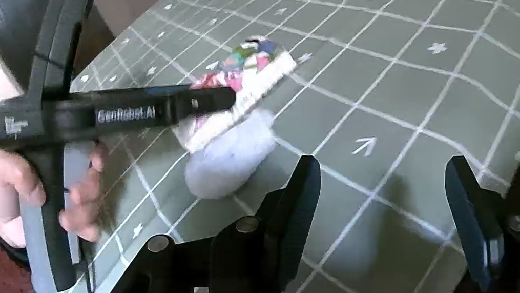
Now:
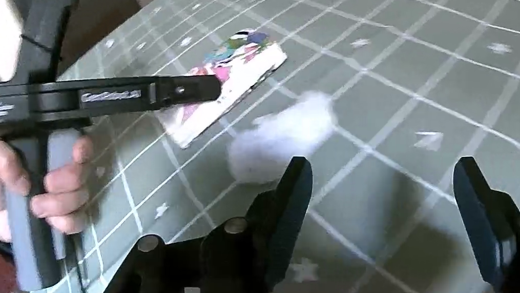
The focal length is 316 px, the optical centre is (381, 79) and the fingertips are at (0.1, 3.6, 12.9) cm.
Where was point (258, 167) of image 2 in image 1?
[211, 183]
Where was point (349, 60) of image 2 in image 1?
[294, 75]
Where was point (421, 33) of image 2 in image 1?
[361, 42]
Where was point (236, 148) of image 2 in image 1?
[193, 165]
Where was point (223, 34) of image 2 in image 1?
[183, 61]
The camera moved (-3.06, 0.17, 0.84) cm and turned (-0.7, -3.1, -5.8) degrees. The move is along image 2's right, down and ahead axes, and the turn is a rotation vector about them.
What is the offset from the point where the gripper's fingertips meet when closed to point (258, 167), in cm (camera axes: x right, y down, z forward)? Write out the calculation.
Same point in image 1: (211, 183)
Lens distortion: too large to triangulate
Depth by eye ≈ 17.8 cm
Right of the camera ≈ -7.5 cm
Down from the camera ≈ 5.4 cm
From the fingertips = (right, down, depth) − fingertips = (-7.5, 5.4, 17.8) − (0.1, 3.6, 12.9) = (-7.6, 1.8, 4.9) cm
Between the fingers? no
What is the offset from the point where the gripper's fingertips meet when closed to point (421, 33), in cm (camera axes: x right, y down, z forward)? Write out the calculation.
Same point in image 1: (361, 42)
Lens distortion: small
Without the rotation = (361, 42) rotated by (0.7, 3.1, 5.8) degrees = (382, 37)
Shift in x = 382 − 421 = -39 px
Pixels from centre = 382 − 381 = 1 px
Depth = (focal length × move right − pixels from centre × move ahead) ÷ shift = (316 × (-3.06) − 1 × 0.84) ÷ (-39) = (-966.96 − 0.84) ÷ (-39) = -967.8 ÷ (-39) = 24.8 cm
Right of the camera = (x − centre x) × depth ÷ focal length = (421 − 381) × 24.8 ÷ 316 = 3.1 cm
Down from the camera = (y − centre y) × depth ÷ focal length = (33 − 79) × 24.8 ÷ 316 = -3.6 cm
From the fingertips = (right, down, depth) − fingertips = (3.1, -3.6, 24.8) − (0.1, 3.6, 12.9) = (3.0, -7.2, 11.9) cm
Between the fingers? no
